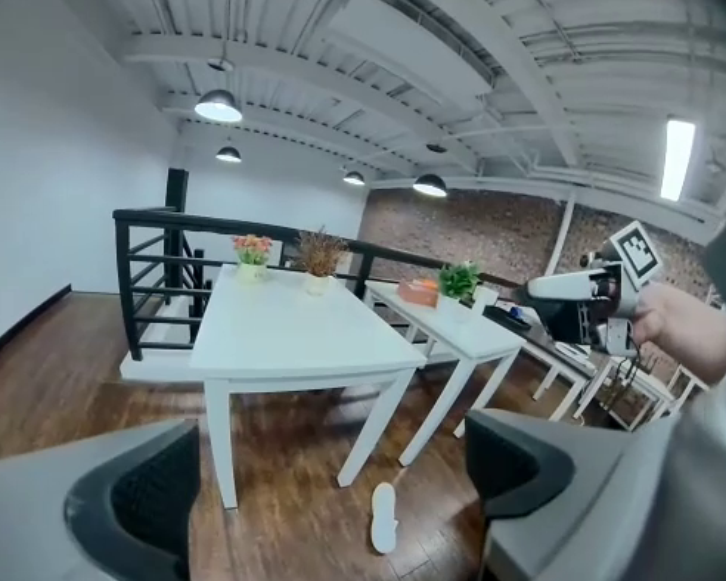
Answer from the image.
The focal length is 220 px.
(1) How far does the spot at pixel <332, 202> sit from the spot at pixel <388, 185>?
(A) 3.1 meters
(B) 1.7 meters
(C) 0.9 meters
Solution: (B) 1.7 meters
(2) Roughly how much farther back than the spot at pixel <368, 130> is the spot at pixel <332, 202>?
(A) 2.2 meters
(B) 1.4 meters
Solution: (A) 2.2 meters
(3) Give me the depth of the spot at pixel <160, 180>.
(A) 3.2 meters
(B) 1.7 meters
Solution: (A) 3.2 meters
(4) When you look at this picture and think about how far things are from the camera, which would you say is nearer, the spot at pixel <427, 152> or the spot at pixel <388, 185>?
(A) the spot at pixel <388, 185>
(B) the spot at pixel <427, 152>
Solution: (B) the spot at pixel <427, 152>
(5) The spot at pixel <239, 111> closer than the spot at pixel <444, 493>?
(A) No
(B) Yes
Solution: (A) No
